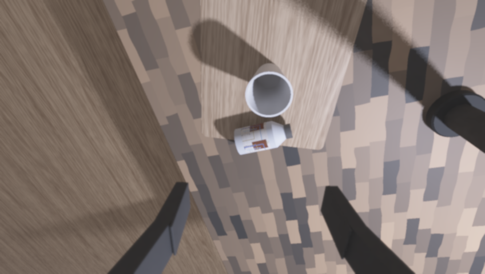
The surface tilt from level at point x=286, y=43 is 0°.
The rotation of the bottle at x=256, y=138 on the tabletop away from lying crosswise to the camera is 17°.
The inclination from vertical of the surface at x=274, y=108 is 6°.
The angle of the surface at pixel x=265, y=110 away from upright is 6°.
